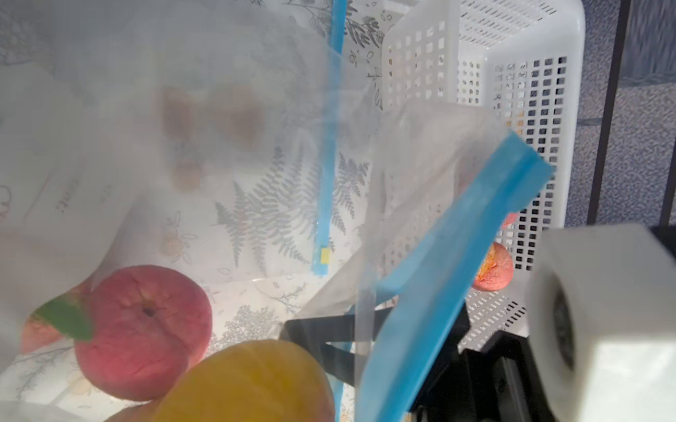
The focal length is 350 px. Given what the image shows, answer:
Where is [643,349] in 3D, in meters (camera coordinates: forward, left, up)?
(0.048, -0.045, -0.019)

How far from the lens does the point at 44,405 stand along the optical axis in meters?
0.194

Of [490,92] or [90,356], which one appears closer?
[90,356]

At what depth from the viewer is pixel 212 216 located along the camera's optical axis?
0.259m

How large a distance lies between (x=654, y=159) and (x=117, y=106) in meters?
0.652

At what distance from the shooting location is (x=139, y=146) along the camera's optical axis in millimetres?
227

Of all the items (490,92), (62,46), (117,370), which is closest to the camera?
(117,370)

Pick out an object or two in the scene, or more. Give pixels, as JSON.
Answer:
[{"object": "bag", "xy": [11, 270]}]

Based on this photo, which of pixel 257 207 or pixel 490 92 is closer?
pixel 257 207

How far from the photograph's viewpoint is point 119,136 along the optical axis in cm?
22.1

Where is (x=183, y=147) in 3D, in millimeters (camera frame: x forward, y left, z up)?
(243, 101, 38)

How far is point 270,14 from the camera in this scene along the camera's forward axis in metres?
0.274

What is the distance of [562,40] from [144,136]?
1.407ft

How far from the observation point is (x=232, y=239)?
0.270m

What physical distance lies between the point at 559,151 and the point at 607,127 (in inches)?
8.17

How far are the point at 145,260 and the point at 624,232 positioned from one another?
9.73 inches

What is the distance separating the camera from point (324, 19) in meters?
0.303

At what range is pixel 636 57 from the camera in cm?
51.4
